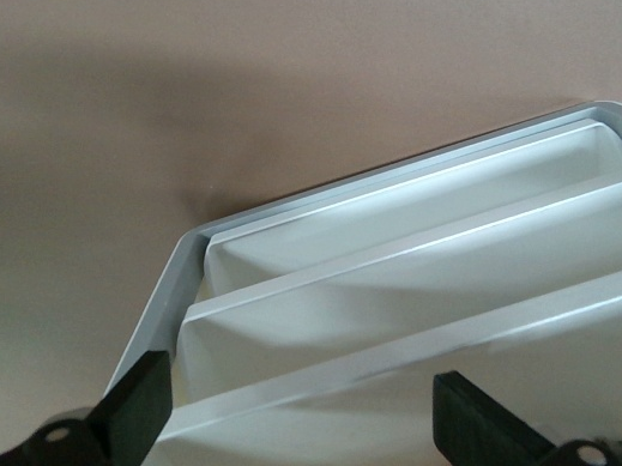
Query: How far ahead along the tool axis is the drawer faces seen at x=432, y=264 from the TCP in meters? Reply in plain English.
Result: Approx. 0.057 m.
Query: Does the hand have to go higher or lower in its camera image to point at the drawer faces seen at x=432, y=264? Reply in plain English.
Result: Up in the wrist-cam view.
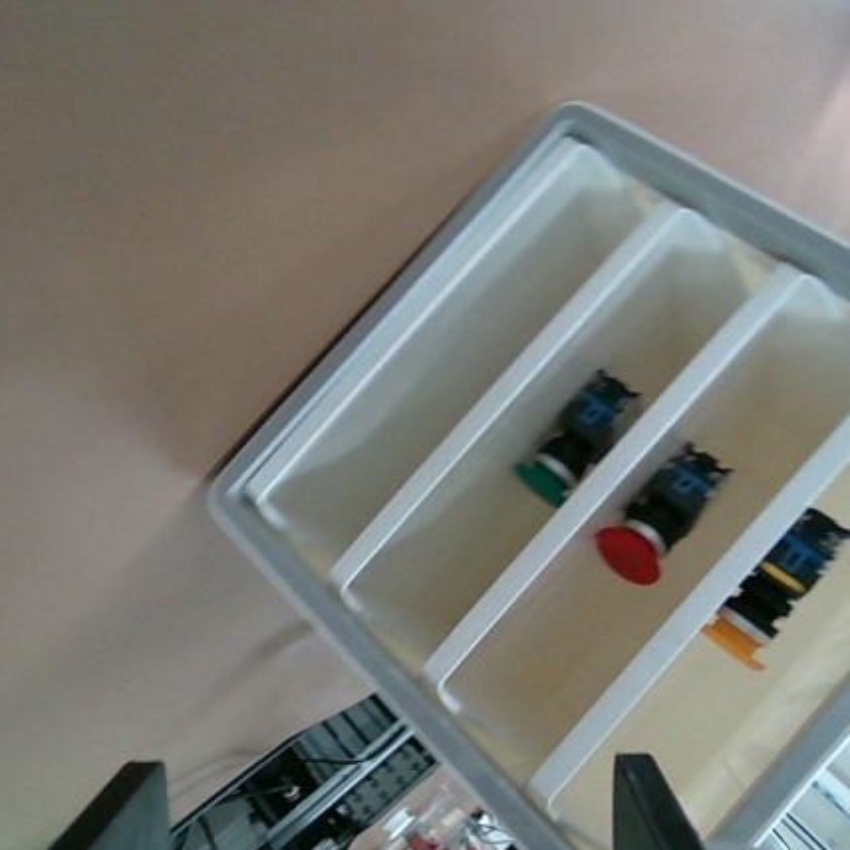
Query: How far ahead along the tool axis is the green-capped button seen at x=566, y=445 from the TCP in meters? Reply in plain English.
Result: Approx. 0.274 m.
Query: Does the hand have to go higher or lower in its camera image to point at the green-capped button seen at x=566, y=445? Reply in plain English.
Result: Up in the wrist-cam view.
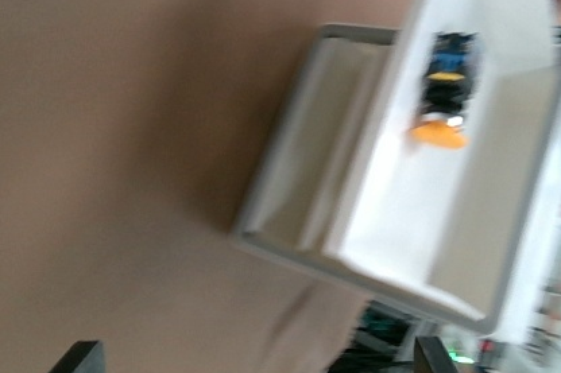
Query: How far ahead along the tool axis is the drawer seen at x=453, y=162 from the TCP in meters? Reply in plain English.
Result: Approx. 0.322 m.
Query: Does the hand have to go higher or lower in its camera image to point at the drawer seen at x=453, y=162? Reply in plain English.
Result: Up in the wrist-cam view.
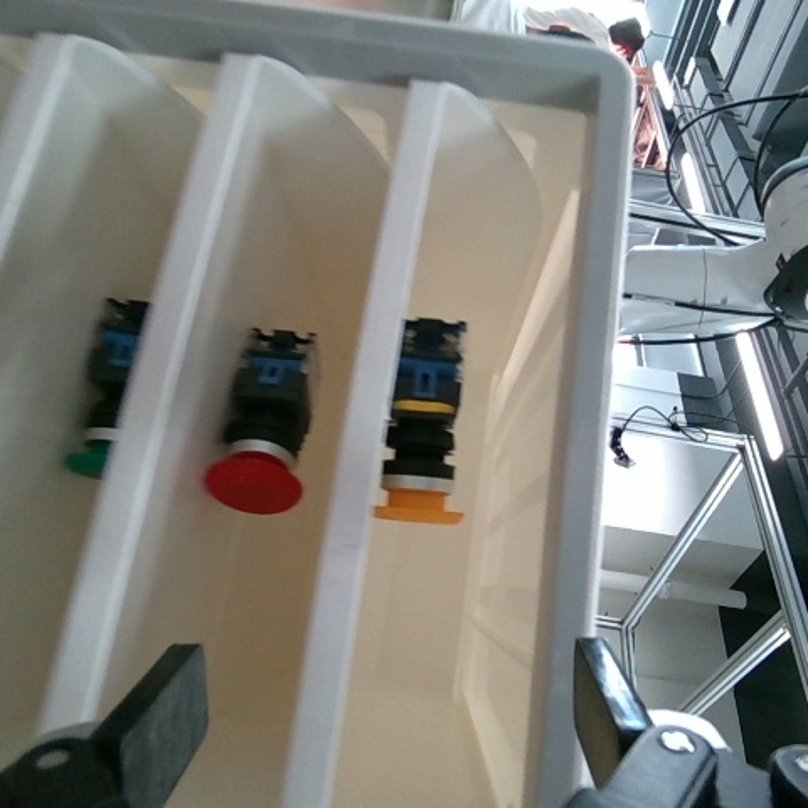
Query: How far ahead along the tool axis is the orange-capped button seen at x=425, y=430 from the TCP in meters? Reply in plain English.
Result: Approx. 0.086 m.
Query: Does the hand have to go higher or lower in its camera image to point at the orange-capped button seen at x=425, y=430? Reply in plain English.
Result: Up in the wrist-cam view.
